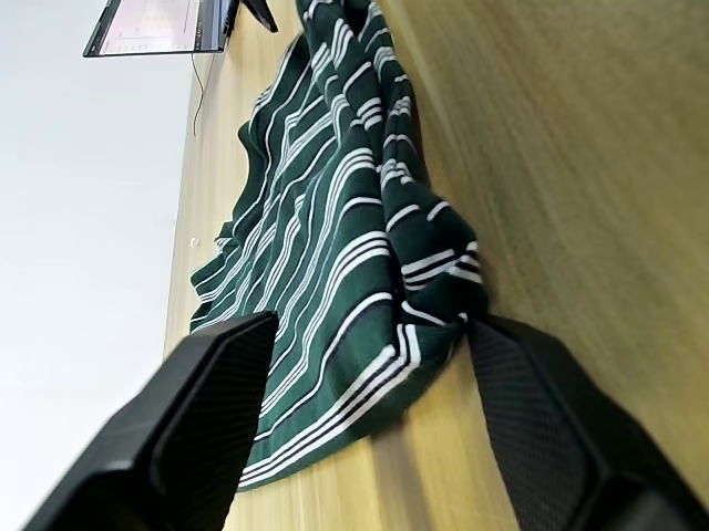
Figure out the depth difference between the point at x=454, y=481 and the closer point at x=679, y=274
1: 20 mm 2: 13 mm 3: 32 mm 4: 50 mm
3
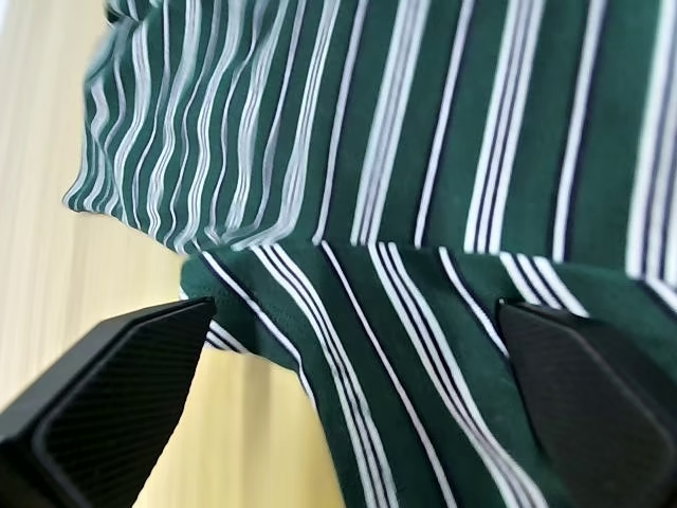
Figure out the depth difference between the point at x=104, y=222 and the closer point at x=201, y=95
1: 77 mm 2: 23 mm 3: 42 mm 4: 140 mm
3
